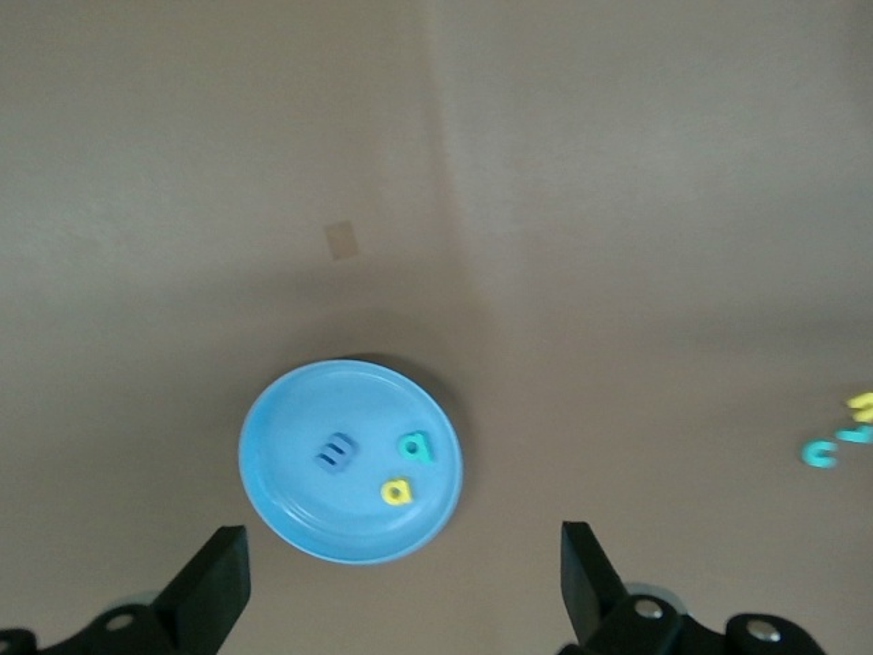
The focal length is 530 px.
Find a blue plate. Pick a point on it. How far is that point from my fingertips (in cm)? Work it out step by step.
Where the fingertips would meet: pixel (407, 533), depth ≈ 16.4 cm
Blue plate: pixel (352, 467), depth ≈ 49.0 cm
Ahead = object depth - fingertip depth = 49.0 - 16.4 = 32.6 cm
Right of the fingertips ≈ -7.2 cm
Down from the fingertips ≈ 6.2 cm
Straight-line distance = √(ahead² + right² + down²) = √(32.6² + (-7.2)² + 6.2²) = 34.0 cm
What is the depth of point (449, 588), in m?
0.522
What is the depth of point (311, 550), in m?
0.490
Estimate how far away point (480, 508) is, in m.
0.500
